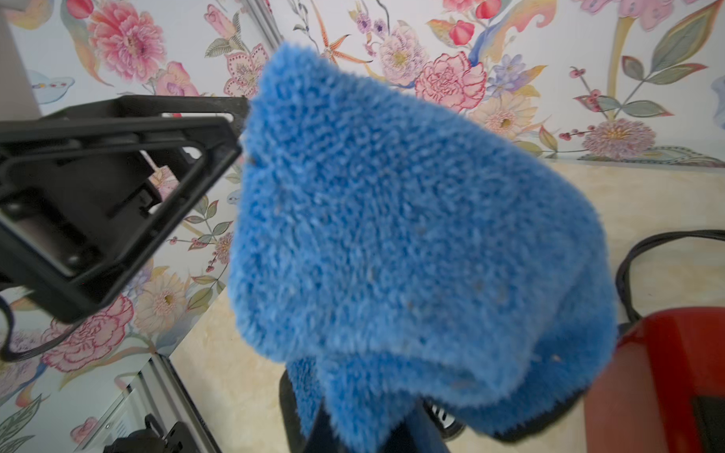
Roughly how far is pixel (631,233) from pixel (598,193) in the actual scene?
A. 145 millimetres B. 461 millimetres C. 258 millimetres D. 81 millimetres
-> D. 81 millimetres
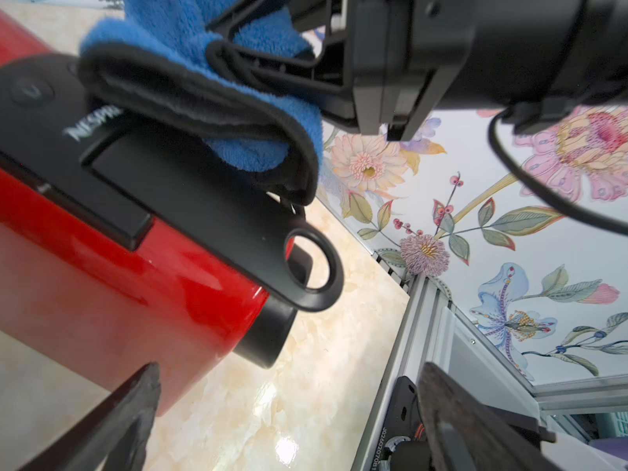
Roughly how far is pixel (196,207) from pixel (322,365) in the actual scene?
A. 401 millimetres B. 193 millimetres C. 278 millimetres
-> C. 278 millimetres
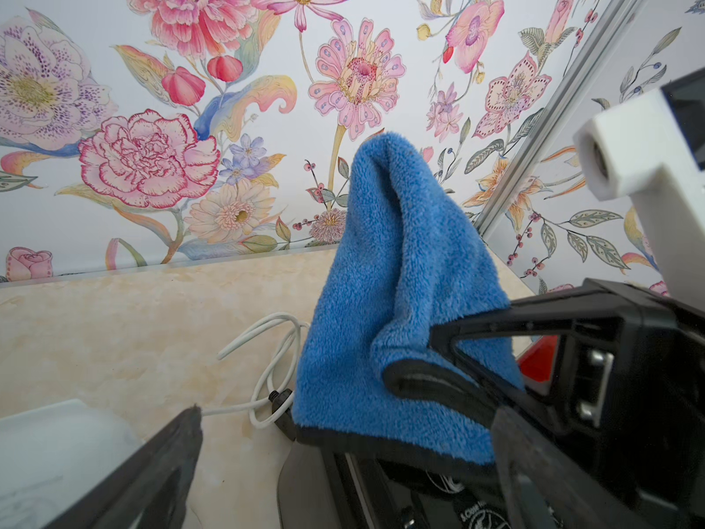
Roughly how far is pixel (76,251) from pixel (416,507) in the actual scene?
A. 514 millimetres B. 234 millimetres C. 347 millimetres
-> A. 514 millimetres
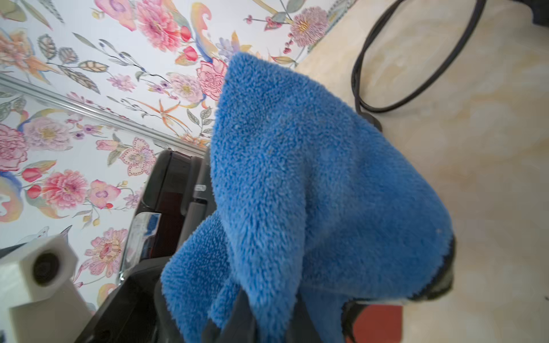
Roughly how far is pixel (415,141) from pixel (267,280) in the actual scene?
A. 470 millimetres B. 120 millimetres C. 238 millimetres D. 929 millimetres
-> C. 238 millimetres
